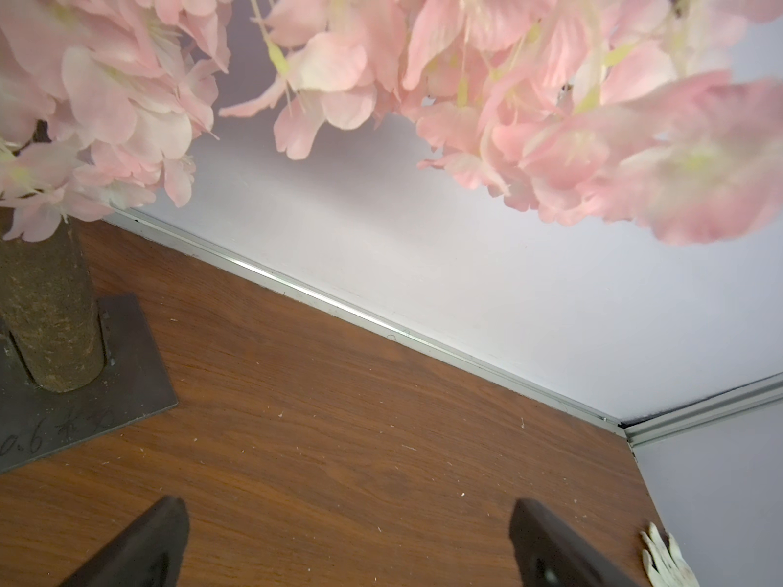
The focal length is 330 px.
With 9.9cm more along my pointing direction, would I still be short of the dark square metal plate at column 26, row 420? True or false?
True.
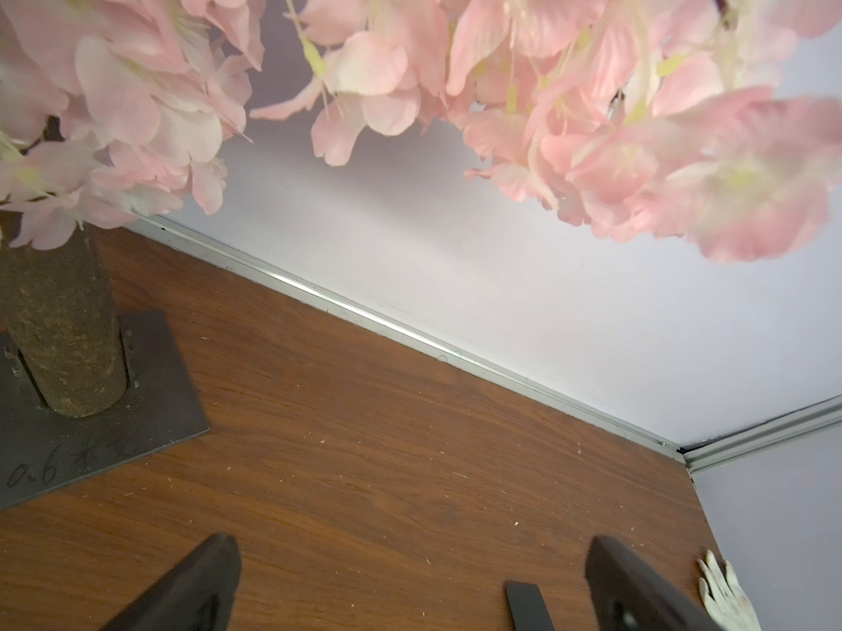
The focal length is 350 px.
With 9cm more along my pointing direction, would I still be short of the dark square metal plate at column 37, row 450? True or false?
True.
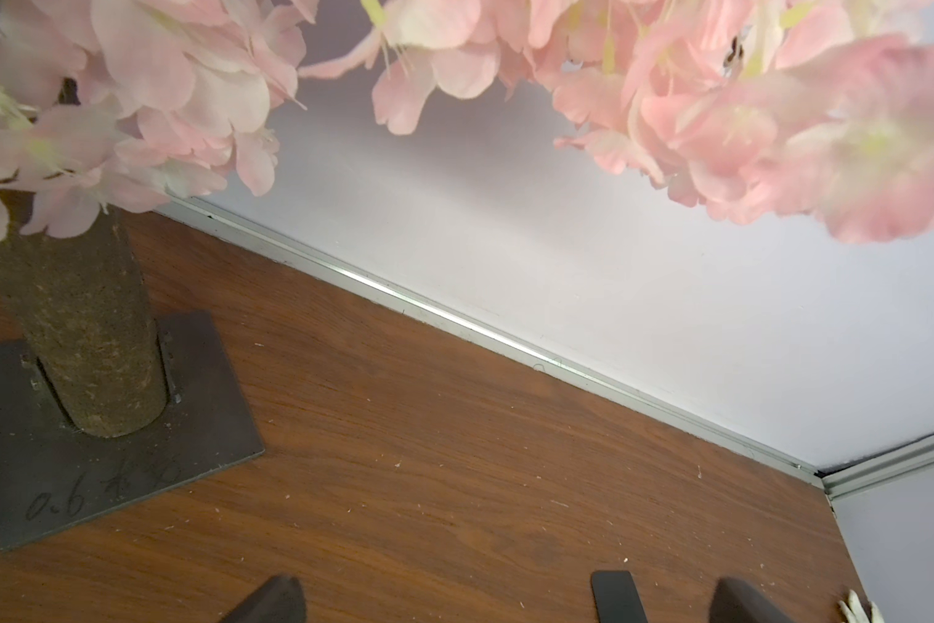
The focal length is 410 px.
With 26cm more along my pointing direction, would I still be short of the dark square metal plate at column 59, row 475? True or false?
False.
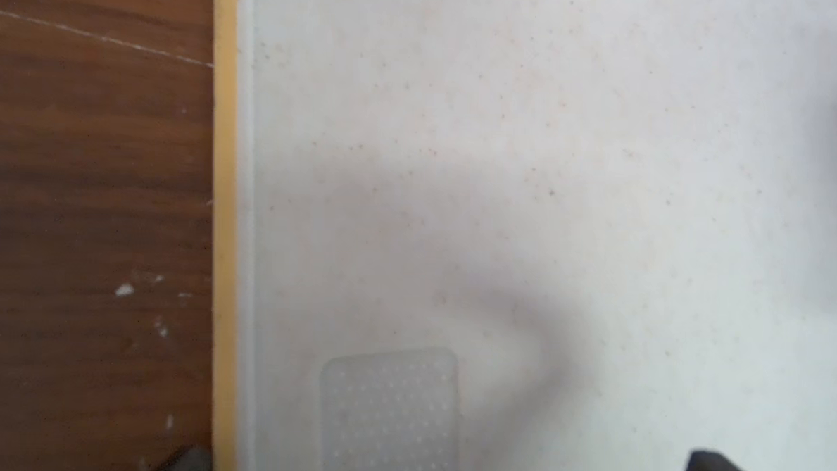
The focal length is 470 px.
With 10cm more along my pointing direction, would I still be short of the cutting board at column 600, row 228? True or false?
False.
